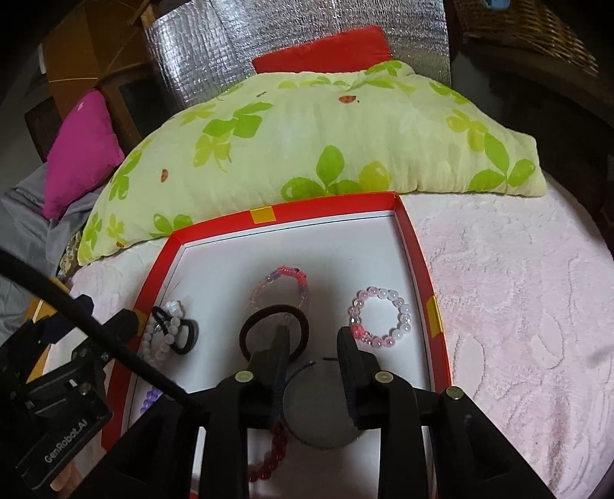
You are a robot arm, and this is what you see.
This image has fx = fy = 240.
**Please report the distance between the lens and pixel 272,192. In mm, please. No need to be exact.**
248 mm

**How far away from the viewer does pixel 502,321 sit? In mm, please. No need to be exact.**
142 mm

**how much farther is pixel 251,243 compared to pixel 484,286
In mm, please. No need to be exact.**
77 mm

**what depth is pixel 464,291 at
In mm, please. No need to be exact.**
166 mm

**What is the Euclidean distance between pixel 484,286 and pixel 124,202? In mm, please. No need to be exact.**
481 mm

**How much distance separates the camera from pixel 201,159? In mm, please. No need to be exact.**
250 mm

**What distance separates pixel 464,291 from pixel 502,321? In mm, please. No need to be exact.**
44 mm

